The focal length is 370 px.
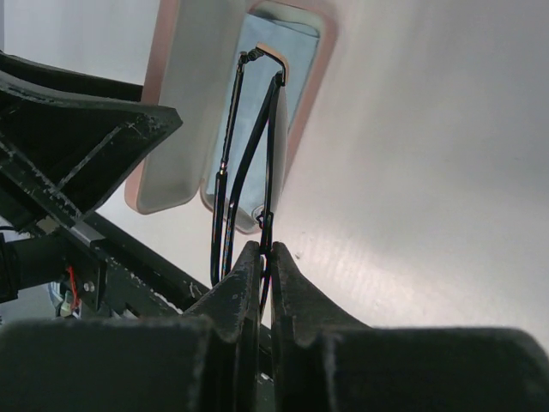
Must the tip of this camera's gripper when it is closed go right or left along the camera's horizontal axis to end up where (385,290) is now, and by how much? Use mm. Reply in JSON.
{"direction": "right", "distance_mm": 74}

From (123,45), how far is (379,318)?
35.4 centimetres

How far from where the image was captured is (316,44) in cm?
24.4

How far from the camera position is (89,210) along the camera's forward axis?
0.192 meters

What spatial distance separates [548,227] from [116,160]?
225mm

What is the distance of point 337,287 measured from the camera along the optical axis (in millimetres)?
255

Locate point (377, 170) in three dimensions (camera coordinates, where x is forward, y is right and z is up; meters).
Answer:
(0.229, 0.064, 0.022)

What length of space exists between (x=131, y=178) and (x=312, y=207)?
124 millimetres

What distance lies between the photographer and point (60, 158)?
180mm

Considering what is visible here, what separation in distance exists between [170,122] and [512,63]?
0.183 metres

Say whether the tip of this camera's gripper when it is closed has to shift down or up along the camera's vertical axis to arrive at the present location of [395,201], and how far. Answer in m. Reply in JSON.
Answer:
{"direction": "up", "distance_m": 0.020}

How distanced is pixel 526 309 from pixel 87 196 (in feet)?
0.774

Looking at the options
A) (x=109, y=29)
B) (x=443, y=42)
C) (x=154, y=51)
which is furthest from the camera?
(x=109, y=29)

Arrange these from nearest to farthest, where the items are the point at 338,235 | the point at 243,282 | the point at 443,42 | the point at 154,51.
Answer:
the point at 243,282 → the point at 443,42 → the point at 154,51 → the point at 338,235

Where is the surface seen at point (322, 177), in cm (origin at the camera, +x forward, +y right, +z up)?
(25.3, 3.3, 2.0)

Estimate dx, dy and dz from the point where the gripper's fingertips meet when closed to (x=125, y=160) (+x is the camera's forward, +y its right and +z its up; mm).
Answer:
(56, -80, 43)

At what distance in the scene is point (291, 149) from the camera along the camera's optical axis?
0.265 meters

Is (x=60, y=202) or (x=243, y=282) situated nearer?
(x=243, y=282)

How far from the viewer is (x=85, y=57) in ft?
1.386

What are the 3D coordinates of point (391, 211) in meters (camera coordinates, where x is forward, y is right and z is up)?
(0.226, 0.072, -0.003)

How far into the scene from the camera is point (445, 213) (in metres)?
0.208

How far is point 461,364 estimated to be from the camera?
31 millimetres

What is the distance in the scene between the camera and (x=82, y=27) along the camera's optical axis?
41.9cm

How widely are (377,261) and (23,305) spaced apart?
0.637 metres

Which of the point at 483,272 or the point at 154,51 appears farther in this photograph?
the point at 154,51

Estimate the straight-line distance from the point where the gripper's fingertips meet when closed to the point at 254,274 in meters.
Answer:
0.044
